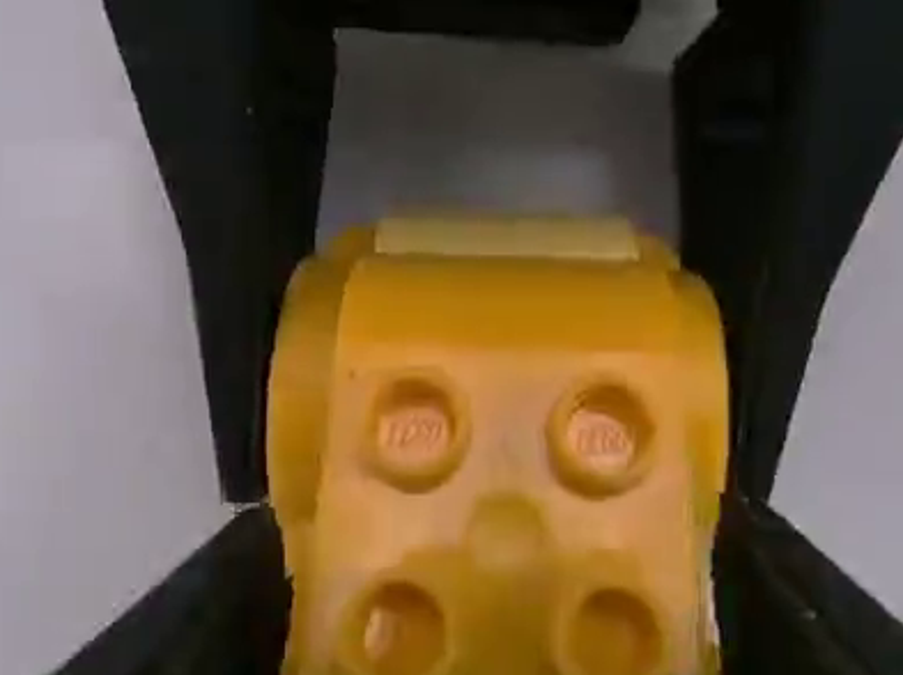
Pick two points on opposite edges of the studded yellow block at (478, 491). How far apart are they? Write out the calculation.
True size ≈ 4.6 cm
Opposite edges: (272, 491), (722, 491)
Apparent size = 722 − 272 = 450 px
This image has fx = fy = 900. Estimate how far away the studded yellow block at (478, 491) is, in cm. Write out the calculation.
Distance from the camera = focal length × true size / apparent size = 900 × 4.6 / 450 = 9.2 cm
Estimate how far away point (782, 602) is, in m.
0.074
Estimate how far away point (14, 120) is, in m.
0.159
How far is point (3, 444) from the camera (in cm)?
13.3
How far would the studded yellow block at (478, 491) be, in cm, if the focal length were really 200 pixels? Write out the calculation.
Distance from the camera = focal length × true size / apparent size = 200 × 4.6 / 450 = 2.0 cm
